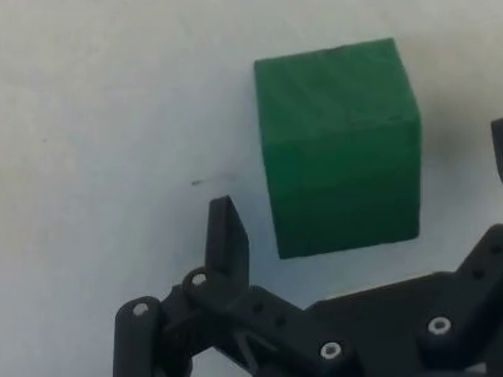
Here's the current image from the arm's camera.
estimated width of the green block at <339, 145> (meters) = 0.047
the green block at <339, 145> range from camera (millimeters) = 223
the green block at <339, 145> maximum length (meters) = 0.067
